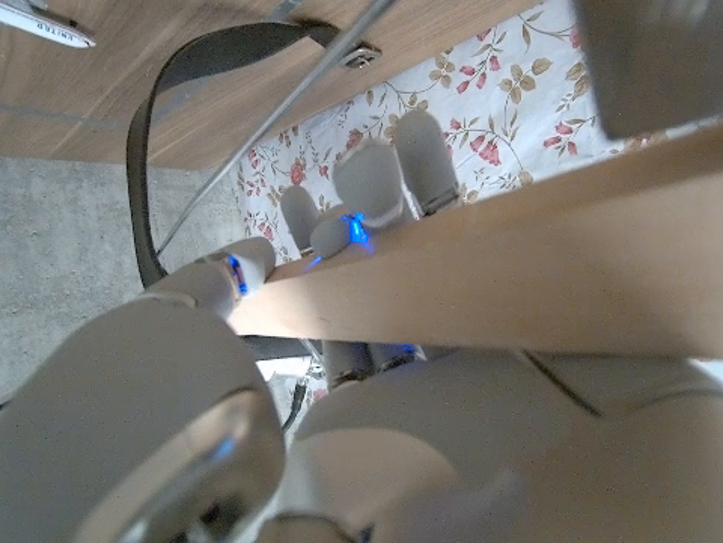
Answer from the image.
farther of the surface at (154, 119) and the surface at (217, 82)	surface at (154, 119)
the surface at (56, 178) range from camera (mm)	703
farther-by the surface at (118, 239) vs the surface at (461, 169) (mm)	206
the surface at (56, 92) z-depth (mm)	477
measured distance the surface at (118, 239) to the surface at (461, 169) (mm)	768
camera depth of the surface at (348, 80) (mm)	595
the surface at (56, 92) / the surface at (154, 119) distance (mm)	143
